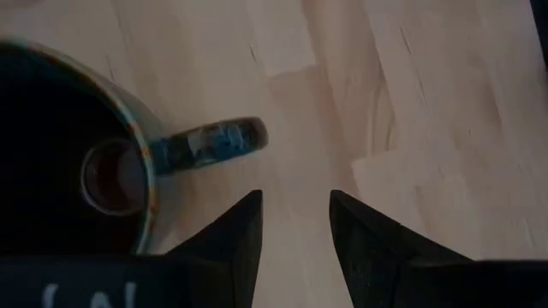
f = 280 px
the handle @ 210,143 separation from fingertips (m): 0.042
